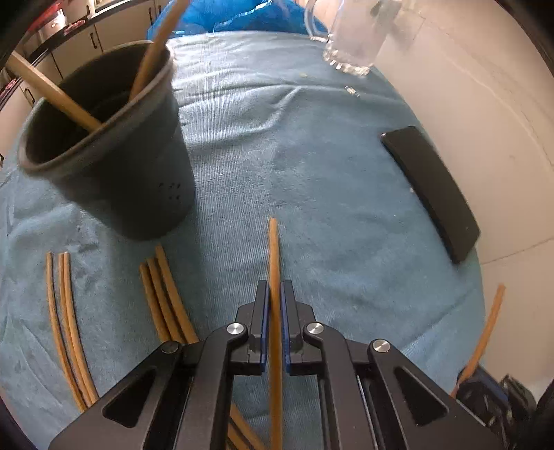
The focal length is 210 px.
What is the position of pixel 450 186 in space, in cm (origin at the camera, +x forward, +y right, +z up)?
(17.4, 19.6, 5.1)

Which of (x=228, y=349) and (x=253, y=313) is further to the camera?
(x=253, y=313)

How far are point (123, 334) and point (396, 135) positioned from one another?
0.301 m

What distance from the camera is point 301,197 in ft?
0.497

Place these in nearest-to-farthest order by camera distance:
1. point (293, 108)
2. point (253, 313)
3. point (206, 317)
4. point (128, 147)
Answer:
point (128, 147), point (253, 313), point (206, 317), point (293, 108)

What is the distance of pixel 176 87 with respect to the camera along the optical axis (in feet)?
0.574

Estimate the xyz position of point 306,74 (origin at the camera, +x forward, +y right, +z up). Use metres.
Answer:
(0.208, 0.039, 0.194)

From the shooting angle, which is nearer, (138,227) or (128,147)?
(128,147)

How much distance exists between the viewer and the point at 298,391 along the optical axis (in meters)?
0.109

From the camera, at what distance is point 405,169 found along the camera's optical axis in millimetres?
173

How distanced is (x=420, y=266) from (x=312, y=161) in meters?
0.128

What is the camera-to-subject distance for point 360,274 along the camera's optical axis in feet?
0.459

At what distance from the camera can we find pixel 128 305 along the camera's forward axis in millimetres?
111

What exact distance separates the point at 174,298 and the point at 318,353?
0.296ft

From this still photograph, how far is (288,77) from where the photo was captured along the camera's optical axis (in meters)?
0.199

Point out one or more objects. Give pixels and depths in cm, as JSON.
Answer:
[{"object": "chopstick", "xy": [274, 256], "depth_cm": 12.9}, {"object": "dark holder cup", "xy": [114, 163], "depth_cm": 5.8}, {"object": "blue towel", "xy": [312, 194], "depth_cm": 15.4}]

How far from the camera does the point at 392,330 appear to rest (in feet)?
0.425

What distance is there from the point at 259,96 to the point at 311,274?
0.172m
